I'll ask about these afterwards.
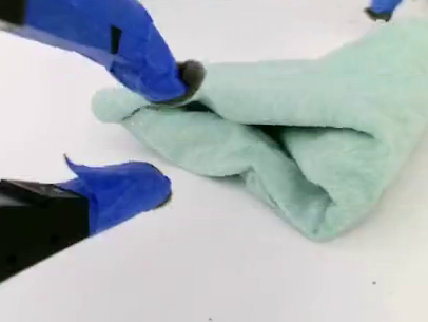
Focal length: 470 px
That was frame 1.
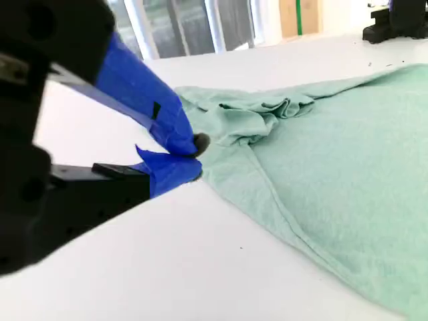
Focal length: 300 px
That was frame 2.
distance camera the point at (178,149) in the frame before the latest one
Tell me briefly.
About 32.1 centimetres from the camera.

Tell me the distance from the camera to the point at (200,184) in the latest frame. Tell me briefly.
Roughly 28.6 centimetres.

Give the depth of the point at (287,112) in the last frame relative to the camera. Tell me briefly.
Estimated at 37.0 centimetres.

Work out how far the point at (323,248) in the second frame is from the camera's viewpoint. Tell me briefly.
Roughly 19.7 centimetres from the viewpoint.

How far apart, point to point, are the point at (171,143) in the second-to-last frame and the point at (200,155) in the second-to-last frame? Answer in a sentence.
I'd say 2.4 centimetres.

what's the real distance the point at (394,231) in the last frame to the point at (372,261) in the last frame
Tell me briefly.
Around 3.0 centimetres.

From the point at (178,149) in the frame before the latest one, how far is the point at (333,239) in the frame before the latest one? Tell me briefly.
About 12.2 centimetres.

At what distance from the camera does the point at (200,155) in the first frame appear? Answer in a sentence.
I'd estimate 31.3 centimetres.

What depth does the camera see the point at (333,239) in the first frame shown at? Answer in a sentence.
The camera is 25.0 centimetres from the point at (333,239) in the first frame shown.

